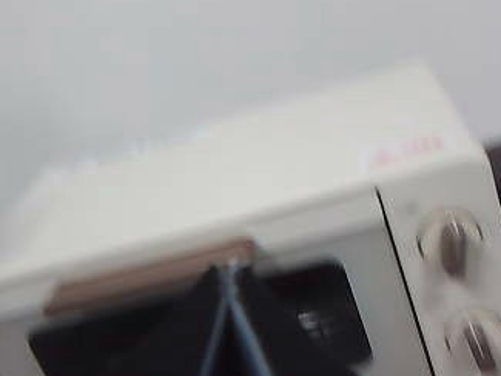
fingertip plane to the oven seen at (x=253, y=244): 0.25 meters
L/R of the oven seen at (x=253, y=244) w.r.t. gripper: right
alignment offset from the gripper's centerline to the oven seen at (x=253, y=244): 0.01 meters to the right / 0.13 meters down
